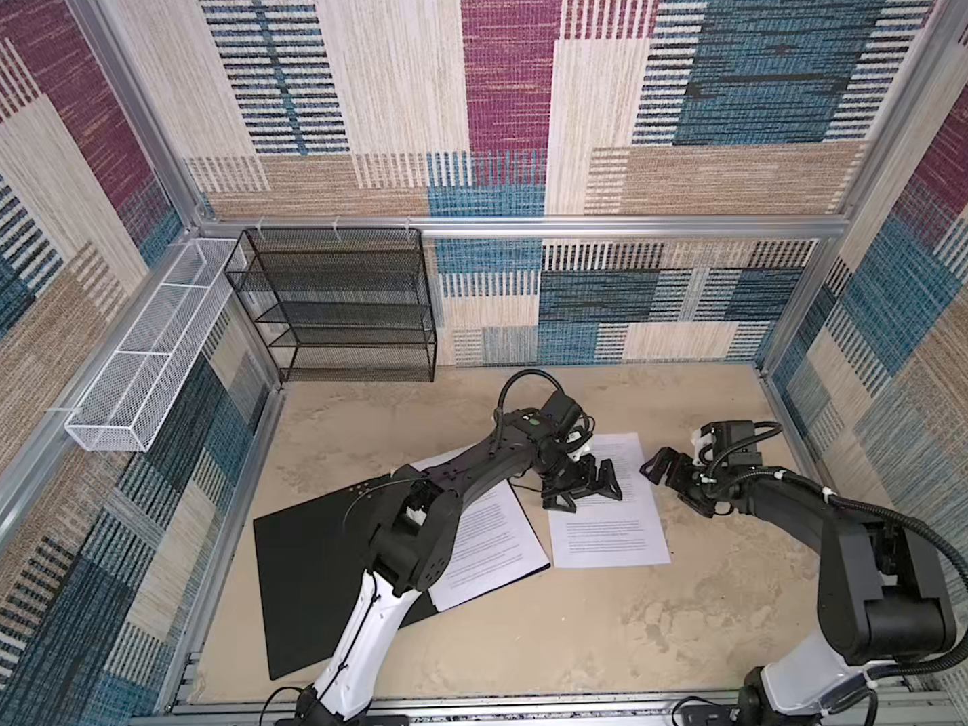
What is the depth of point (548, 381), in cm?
94.5
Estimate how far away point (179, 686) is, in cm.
82.8
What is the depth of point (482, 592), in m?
0.893
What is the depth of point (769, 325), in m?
1.190
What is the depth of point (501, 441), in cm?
70.5
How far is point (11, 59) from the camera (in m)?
0.604
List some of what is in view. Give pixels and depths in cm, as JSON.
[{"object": "red folder", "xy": [306, 546], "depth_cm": 73.1}, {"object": "black wire shelf rack", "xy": [329, 304], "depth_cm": 112.3}]
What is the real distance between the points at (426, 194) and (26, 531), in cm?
76.2
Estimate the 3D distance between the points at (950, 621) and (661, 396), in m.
0.760
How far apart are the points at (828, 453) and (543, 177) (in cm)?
79.1
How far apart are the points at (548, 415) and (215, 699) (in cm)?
67.8
